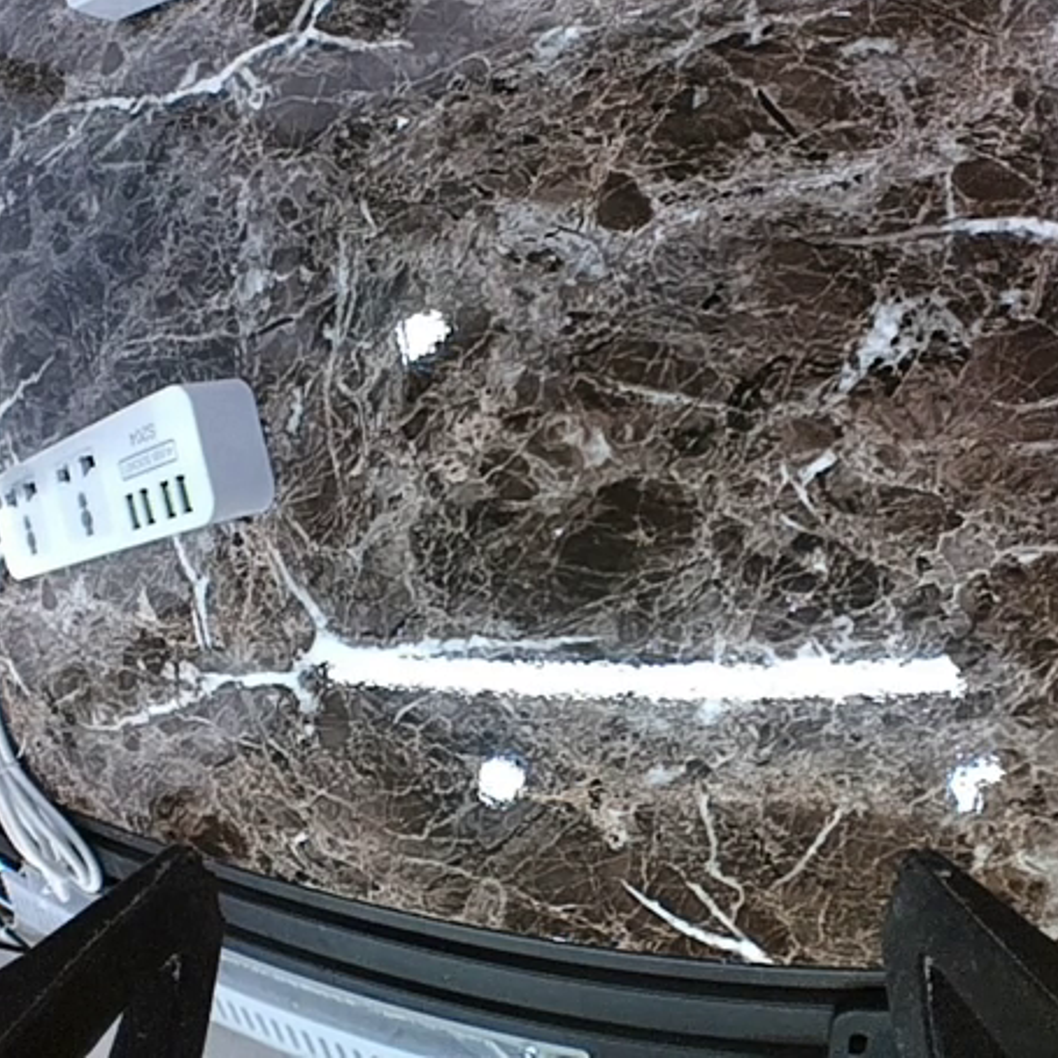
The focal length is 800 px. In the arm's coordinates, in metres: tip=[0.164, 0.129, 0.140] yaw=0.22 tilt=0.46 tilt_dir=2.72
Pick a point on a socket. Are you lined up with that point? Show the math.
Socket: at (173, 463)
Where the gripper would land: (734, 611)
Offset right in the image ≈ -0.180 m
Offset up in the image ≈ 0.038 m
Image right, in the arm's axes = (cos(yaw), sin(yaw)) = (cos(0.22), sin(0.22)) = (0.976, 0.218)
Image up, in the arm's axes = (-sin(yaw), cos(yaw)) = (-0.218, 0.976)
Move = offset right * image right + offset up * image up = -0.180 * (0.976, 0.218) + 0.038 * (-0.218, 0.976) = (-0.184, -0.002) m
Target = tip + move = (0.164, 0.129) + (-0.184, -0.002) = (-0.020, 0.127) m
Length of the move = sqrt((-0.184)^2 + (-0.002)^2) = 0.184 m
Lined up (within 0.02 m)? 0.184 >= 0.02, so no
